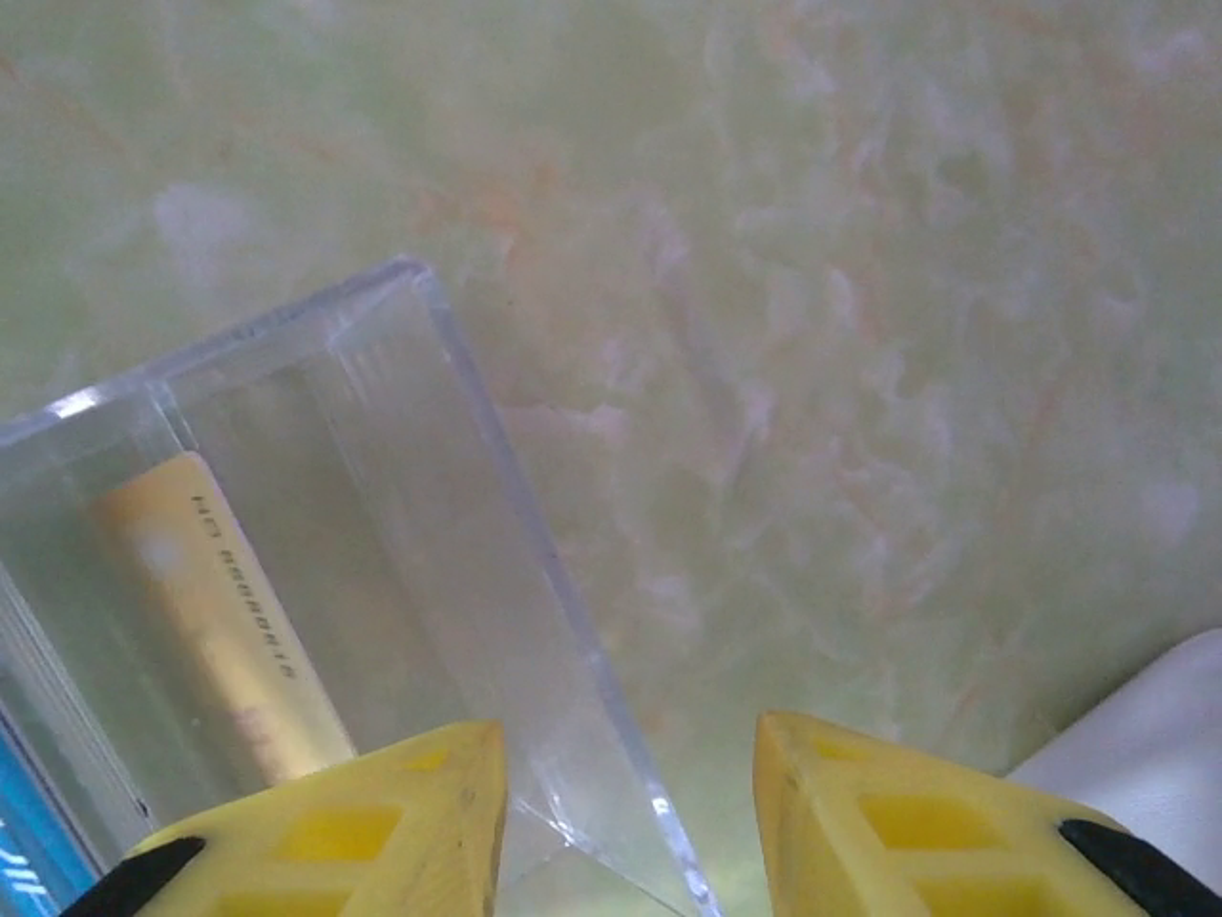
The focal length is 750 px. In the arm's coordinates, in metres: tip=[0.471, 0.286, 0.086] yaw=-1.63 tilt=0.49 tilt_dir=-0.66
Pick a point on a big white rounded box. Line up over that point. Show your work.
Big white rounded box: pixel (1146, 736)
Where the gripper would land: (535, 622)
Error right in the picture ~ 0.149 m
Error up in the picture ~ -0.038 m
Picture right, in the arm's axes = (cos(yaw), sin(yaw)) = (cos(-1.63), sin(-1.63)) = (-0.059, -0.998)
Picture up, in the arm's axes = (-sin(yaw), cos(yaw)) = (0.998, -0.059)
Move = error right * picture right + error up * picture up = 0.149 * (-0.059, -0.998) + (-0.038) * (0.998, -0.059) = (-0.047, -0.146) m
Target = tip + move = (0.471, 0.286) + (-0.047, -0.146) = (0.424, 0.140) m
Distance to move = sqrt((-0.047)**2 + (-0.146)**2) = 0.153 m
Lined up to begin with (within 0.02 m)? 0.153 >= 0.02, so no
